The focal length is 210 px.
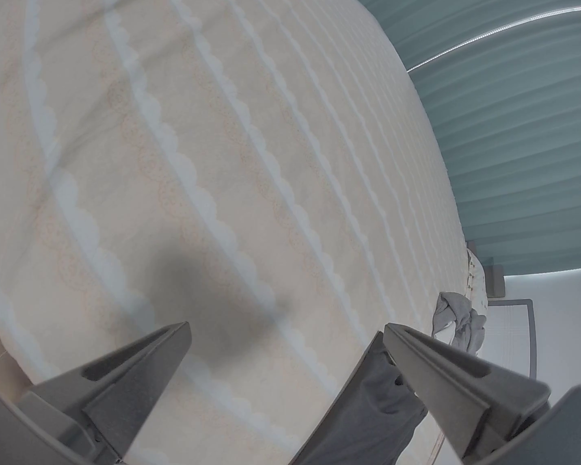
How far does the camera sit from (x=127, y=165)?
0.11m

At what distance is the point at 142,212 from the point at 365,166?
295 millimetres

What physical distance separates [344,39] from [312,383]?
62.5cm

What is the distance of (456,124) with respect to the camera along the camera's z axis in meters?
1.05

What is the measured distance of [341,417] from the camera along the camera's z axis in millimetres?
198

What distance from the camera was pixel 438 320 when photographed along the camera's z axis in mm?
470

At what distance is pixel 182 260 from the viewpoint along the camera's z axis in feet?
0.43

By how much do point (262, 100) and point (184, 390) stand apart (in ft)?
0.85

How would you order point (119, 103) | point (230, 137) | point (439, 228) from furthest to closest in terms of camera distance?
point (439, 228) > point (230, 137) > point (119, 103)

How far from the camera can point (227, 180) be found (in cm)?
16.0

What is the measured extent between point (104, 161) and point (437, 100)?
1637mm

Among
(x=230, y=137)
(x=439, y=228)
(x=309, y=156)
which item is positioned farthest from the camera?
(x=439, y=228)

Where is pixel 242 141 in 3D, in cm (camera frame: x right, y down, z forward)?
(-4.1, -7.9, 17.3)

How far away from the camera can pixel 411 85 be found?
858mm

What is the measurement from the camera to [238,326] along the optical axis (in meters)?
0.15

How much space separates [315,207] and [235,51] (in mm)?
189

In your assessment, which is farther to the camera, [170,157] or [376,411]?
[376,411]

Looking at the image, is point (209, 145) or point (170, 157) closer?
point (170, 157)

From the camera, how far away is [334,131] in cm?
26.4

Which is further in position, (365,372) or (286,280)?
(365,372)

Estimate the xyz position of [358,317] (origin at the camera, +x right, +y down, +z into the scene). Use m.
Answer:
(0.086, 0.108, 0.251)

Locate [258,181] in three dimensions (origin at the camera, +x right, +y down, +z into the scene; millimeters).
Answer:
(-28, -44, 178)

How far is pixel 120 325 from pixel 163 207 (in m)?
0.08
